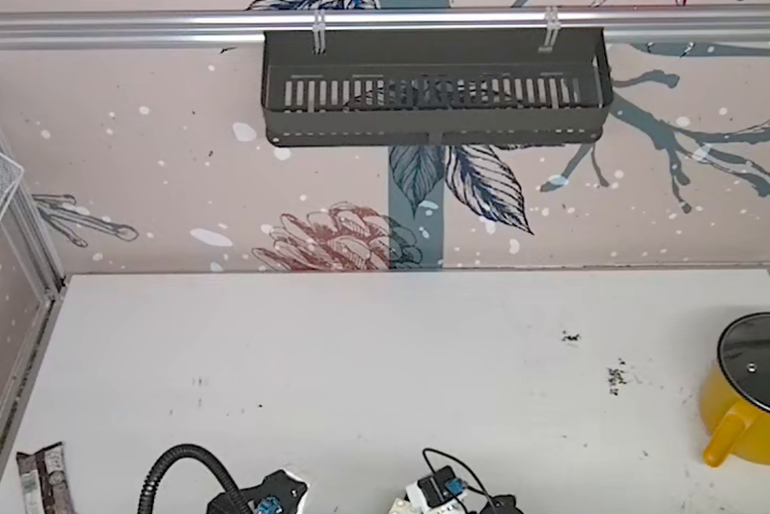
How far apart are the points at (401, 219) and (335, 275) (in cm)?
14.4
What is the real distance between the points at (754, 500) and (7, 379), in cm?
105.7
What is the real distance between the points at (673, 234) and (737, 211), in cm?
9.6
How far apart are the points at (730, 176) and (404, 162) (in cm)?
48.0
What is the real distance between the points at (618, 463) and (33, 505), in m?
0.73
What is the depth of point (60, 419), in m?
1.07
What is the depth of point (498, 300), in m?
1.23
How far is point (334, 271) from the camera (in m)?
1.27
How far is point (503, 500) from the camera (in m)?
0.71
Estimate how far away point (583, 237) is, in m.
1.22
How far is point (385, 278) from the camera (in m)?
1.26
